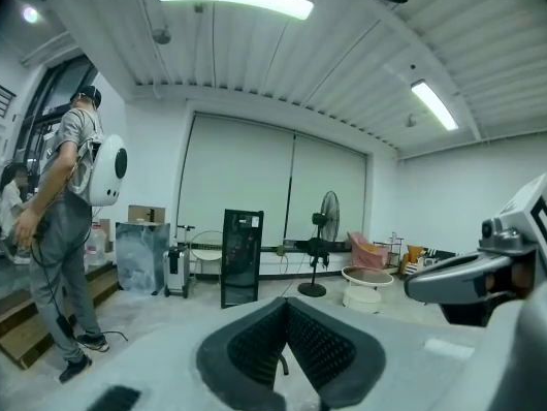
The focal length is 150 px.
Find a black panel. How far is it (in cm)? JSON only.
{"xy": [242, 255], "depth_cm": 152.6}
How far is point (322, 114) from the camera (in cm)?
255.0
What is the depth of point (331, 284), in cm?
245.6
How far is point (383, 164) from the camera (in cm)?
317.8
